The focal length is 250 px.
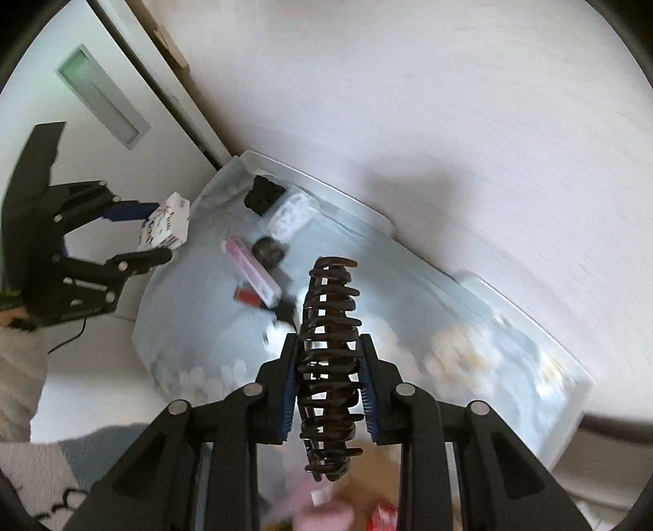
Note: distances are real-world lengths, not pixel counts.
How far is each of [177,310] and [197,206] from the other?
0.173 m

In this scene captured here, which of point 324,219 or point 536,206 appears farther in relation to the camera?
point 324,219

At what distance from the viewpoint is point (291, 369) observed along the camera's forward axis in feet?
0.307

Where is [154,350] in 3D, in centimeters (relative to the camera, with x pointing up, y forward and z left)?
(-12.2, 33.5, 28.4)

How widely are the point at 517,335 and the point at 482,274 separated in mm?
103

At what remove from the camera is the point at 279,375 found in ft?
0.287

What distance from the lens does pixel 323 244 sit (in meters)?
0.332

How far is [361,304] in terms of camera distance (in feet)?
0.990

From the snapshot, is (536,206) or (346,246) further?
(346,246)

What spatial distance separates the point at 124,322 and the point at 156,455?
45.9 cm

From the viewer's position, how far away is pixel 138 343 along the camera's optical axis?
343mm

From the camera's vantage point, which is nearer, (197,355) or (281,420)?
(281,420)

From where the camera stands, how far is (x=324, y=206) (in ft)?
1.132

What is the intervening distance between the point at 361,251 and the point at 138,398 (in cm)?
45.1

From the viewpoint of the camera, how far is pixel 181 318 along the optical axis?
340 mm

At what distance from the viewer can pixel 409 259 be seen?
0.306 metres

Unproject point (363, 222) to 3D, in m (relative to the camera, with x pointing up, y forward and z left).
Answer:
(0.072, 0.331, -0.050)

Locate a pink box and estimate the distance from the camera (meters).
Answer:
[253,268], 0.319 meters
